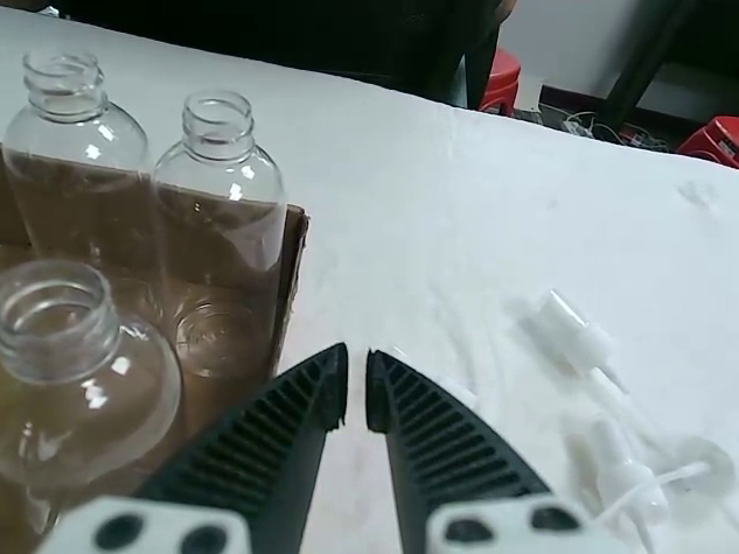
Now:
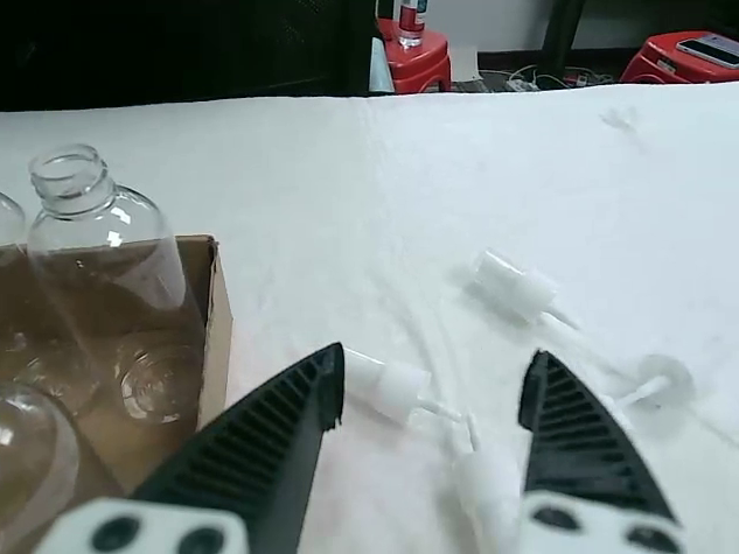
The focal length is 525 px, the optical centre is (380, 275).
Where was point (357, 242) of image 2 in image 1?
[423, 248]
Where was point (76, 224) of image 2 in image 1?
[206, 168]
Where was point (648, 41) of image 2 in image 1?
[715, 119]
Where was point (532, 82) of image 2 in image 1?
[589, 128]
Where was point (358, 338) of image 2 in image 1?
[411, 344]
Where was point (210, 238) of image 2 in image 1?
[302, 211]
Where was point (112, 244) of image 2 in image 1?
[232, 197]
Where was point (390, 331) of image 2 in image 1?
[440, 345]
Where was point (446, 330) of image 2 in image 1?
[495, 359]
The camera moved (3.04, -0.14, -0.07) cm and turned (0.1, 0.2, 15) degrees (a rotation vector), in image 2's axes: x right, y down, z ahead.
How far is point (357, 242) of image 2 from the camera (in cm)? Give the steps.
Same point in image 1: (423, 248)
Lens distortion: small
Without the rotation = (423, 248) rotated by (-0.1, -0.2, -15) degrees = (413, 239)
Parallax in x = 413 - 357 = 56 px
Pixels from centre = 413 - 380 = 33 px
Depth = (focal length × move right - pixels from centre × move ahead) / parallax = (525 × 3.04 - 33 × (-0.07)) / 56 = (1596 - (-2.31)) / 56 = 1598.31 / 56 = 28.5 cm
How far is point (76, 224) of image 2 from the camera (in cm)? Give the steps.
Same point in image 1: (206, 168)
Lens distortion: small
Without the rotation = (206, 168) rotated by (-0.1, -0.2, -15) degrees = (182, 218)
Parallax in x = 182 - 76 = 106 px
Pixels from centre = 182 - 380 = -198 px
Depth = (focal length × move right - pixels from centre × move ahead) / parallax = (525 × 3.04 - (-198) × (-0.07)) / 106 = (1596 - 13.86) / 106 = 1582.14 / 106 = 14.9 cm
